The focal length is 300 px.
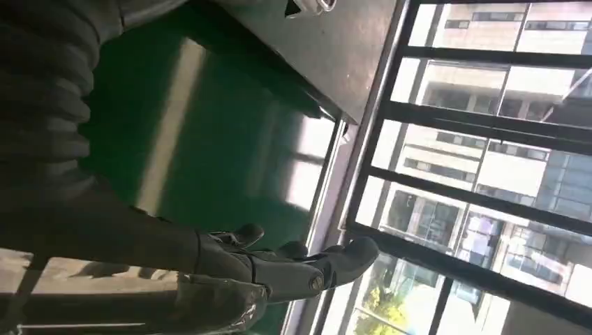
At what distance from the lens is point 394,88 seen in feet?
8.17

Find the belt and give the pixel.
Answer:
(210, 139)
